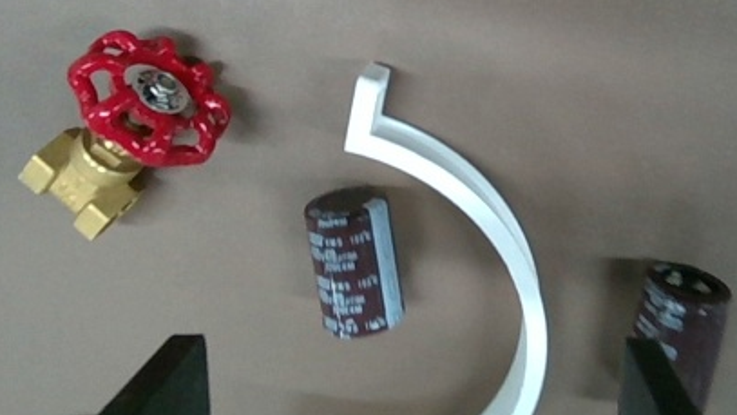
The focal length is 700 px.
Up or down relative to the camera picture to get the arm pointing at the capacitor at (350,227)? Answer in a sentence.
The gripper, to aim squarely at the capacitor at (350,227), must move in the image up.
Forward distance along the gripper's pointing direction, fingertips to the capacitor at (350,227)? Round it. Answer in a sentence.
In the pointing direction, the distance still to close between the jaws and the capacitor at (350,227) is 0.07 meters.
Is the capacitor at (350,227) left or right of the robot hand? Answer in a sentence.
In the photo, the capacitor at (350,227) is found to the left of the gripper.
